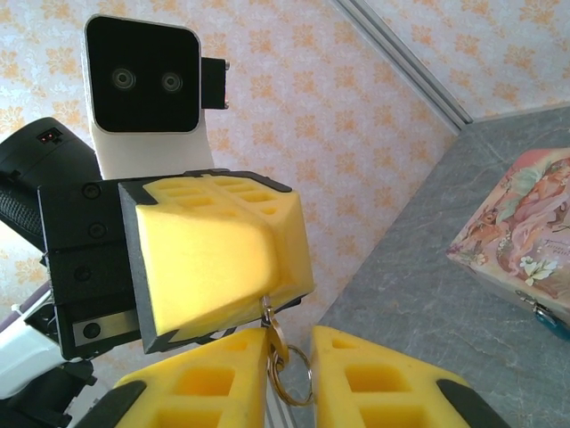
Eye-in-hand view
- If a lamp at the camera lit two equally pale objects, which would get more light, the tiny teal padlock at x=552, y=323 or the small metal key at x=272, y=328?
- The small metal key.
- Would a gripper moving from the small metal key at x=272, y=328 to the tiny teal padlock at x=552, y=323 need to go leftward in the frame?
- No.
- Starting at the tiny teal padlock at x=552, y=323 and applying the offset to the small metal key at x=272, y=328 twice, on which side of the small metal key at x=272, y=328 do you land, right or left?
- Left.
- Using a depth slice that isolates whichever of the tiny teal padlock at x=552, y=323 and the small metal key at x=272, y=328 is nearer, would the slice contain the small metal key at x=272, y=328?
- Yes.
